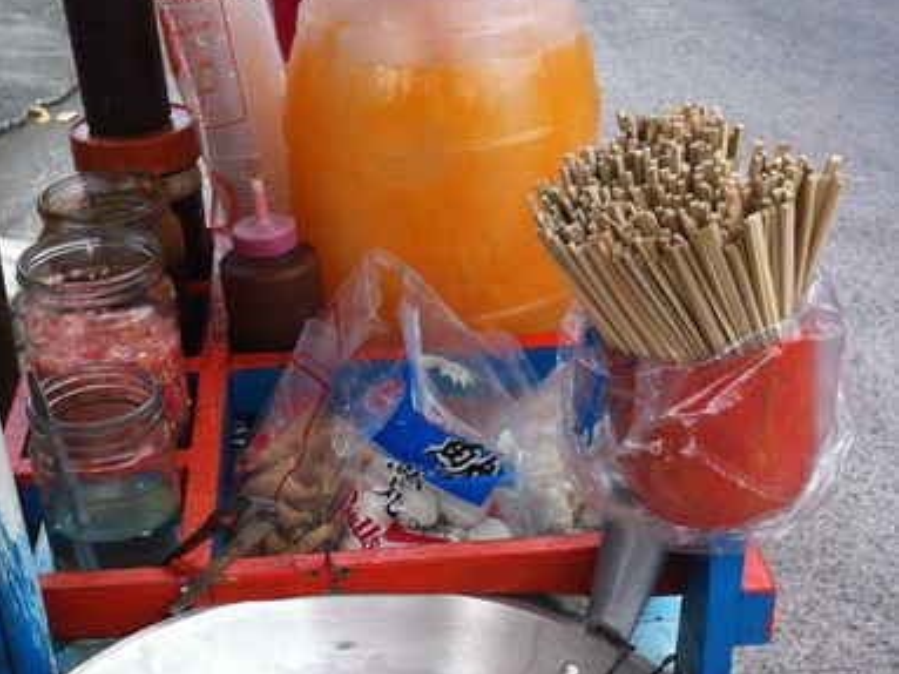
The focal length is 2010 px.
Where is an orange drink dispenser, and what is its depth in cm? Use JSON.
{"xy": [437, 76], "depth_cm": 126.5}
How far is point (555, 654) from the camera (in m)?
1.152
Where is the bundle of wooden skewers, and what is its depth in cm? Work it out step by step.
Pixel: (686, 233)
Opposite edges: (541, 233), (825, 236)
Apparent span = sqrt((825 - 541)^2 + (236 - 233)^2) = 284 px
Actual span: about 14.8 cm
Depth = focal length * actual span / apparent span = 2010 * 14.8 / 284 = 104.7 cm
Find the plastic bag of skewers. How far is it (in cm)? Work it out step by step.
Pixel: (700, 334)
Opposite edges: (672, 113), (724, 546)
Apparent span = sqrt((724 - 672)^2 + (546 - 113)^2) = 436 px
Actual span: about 23.2 cm
Depth = focal length * actual span / apparent span = 2010 * 23.2 / 436 = 107.0 cm
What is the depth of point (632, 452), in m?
1.104
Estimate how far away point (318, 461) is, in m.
1.272
